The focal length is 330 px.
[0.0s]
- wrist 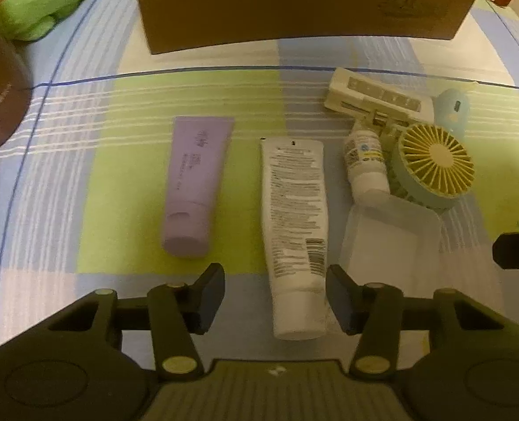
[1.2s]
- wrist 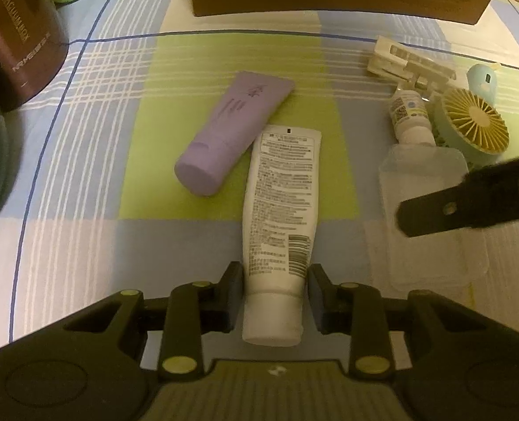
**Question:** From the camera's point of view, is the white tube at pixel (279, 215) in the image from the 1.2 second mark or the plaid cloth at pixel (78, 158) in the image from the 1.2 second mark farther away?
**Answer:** plaid cloth

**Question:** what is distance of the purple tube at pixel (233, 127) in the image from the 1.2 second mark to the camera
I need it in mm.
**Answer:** 193

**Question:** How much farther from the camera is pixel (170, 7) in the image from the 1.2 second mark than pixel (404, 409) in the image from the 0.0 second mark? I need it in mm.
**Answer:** 221

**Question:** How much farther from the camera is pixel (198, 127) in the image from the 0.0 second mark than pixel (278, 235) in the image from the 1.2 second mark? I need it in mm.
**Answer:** 68

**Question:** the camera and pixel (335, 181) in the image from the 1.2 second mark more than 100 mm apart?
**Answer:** yes

